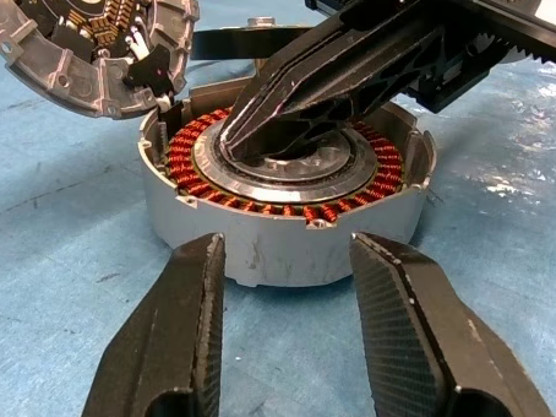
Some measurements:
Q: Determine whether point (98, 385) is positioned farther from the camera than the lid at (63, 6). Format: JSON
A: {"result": false}
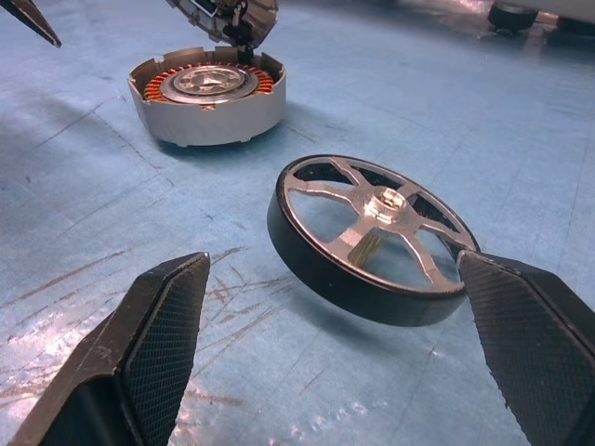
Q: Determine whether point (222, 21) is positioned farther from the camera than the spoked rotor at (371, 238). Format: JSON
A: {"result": true}
